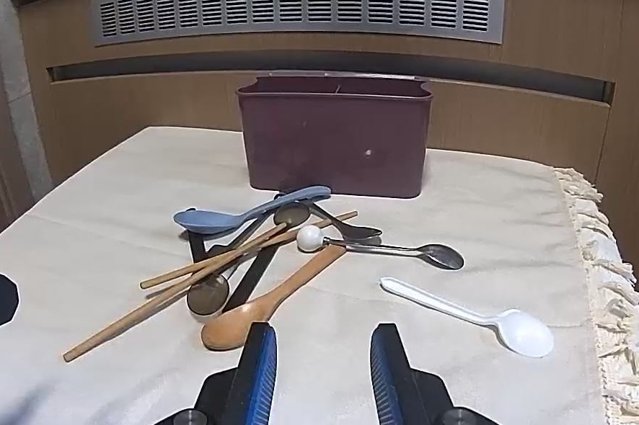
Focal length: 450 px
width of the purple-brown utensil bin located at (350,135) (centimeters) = 17.9
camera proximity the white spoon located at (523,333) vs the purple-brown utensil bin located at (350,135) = white spoon
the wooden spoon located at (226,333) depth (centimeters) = 27.6
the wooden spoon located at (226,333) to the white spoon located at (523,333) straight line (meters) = 0.196
